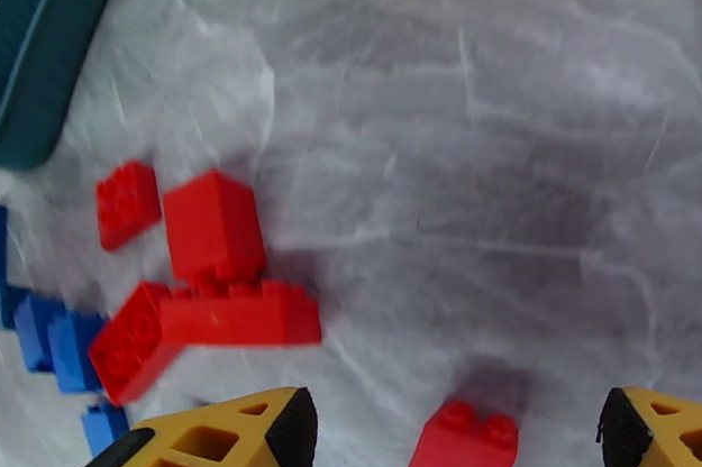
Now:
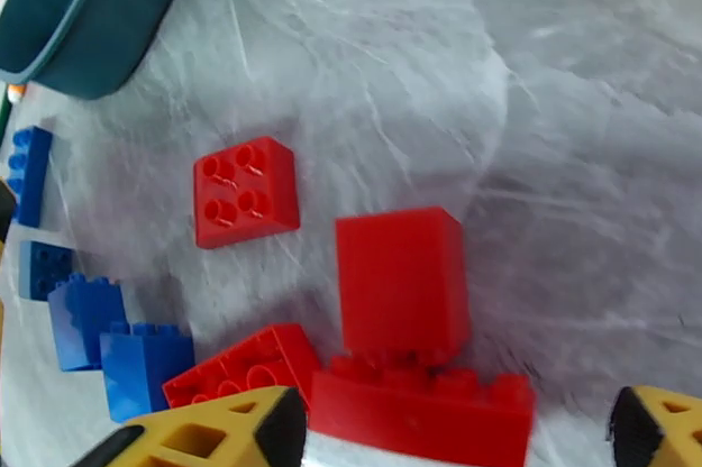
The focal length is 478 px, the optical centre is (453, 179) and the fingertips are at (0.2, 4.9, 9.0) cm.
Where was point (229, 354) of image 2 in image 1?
[121, 313]
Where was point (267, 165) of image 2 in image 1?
[133, 178]
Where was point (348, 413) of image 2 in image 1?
[180, 325]
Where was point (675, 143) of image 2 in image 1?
[394, 91]
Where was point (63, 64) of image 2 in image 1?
[5, 147]
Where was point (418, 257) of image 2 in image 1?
[204, 205]
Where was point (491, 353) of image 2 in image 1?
[281, 275]
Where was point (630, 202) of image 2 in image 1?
[362, 143]
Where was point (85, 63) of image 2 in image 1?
[20, 143]
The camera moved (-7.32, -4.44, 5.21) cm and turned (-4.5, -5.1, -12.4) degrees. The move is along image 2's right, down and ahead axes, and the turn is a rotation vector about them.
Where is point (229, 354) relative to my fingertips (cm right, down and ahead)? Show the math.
Same point in image 1: (121, 313)
Lens distortion: small
Corrected for the turn = (121, 313) rotated by (4.5, 5.1, 12.4) degrees = (169, 203)
Parallax in y = 203 - 354 = -151 px
Pixels from centre = 203 - 179 = 24 px
Depth = (focal length × move down - pixels from centre × move ahead) / parallax = (478 × (-4.44) - 24 × 5.21) / (-151) = (-2122.32 - 125.04) / (-151) = -2247.36 / (-151) = 14.9 cm
Right of the camera ≈ -8.2 cm
Down from the camera ≈ 6.3 cm
From the fingertips = (right, down, depth) - fingertips = (-8.2, 6.3, 14.9) - (0.2, 4.9, 9.0) = (-8.4, 1.4, 5.9) cm
Between the fingers? no
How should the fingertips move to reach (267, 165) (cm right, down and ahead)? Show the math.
Same point in image 1: (133, 178)
Lens distortion: too large to triangulate
Estimated depth ≈ 15.6 cm
Right of the camera ≈ -6.4 cm
Down from the camera ≈ -0.5 cm
From the fingertips = (right, down, depth) - fingertips = (-6.4, -0.5, 15.6) - (0.2, 4.9, 9.0) = (-6.6, -5.4, 6.6) cm
Between the fingers? no
